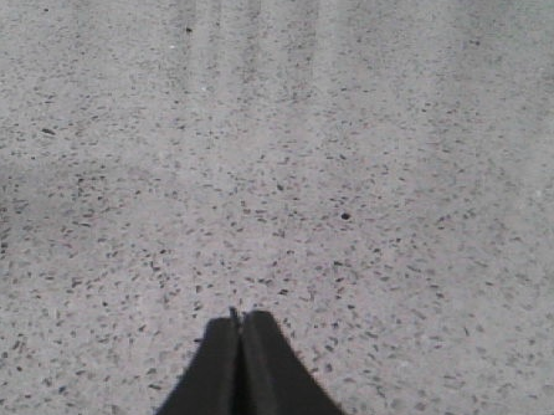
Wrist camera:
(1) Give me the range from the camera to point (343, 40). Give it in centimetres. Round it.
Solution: 34 centimetres
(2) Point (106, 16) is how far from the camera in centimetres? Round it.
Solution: 36 centimetres
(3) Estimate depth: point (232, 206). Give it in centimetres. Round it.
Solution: 22 centimetres
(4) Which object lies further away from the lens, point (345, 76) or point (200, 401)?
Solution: Point (345, 76)
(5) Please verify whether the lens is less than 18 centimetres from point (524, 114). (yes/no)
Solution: No
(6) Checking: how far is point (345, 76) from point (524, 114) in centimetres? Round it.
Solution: 8 centimetres
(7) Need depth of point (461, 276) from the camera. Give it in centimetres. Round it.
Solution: 20 centimetres
